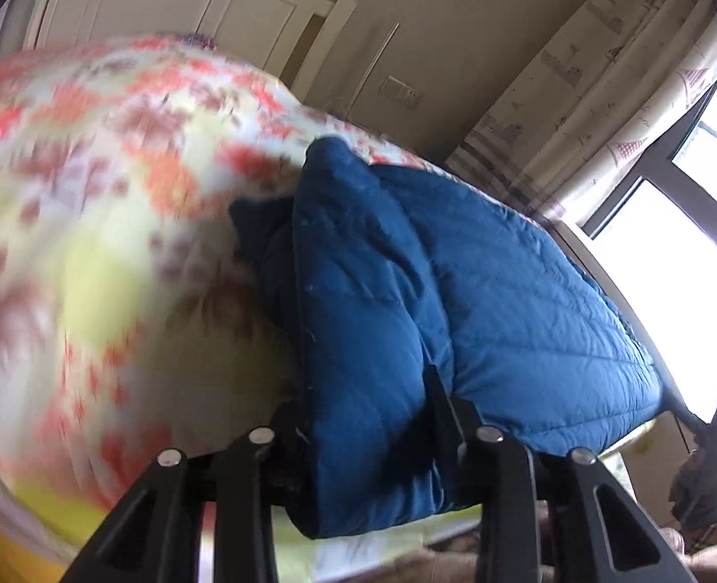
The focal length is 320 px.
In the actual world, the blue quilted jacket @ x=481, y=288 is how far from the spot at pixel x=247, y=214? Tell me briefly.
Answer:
It comes to 6.6 inches.
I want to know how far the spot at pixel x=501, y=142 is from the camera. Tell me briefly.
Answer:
The spot at pixel x=501, y=142 sits about 39.1 inches away.
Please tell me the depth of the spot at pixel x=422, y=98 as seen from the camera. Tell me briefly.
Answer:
Looks like 44.9 inches.
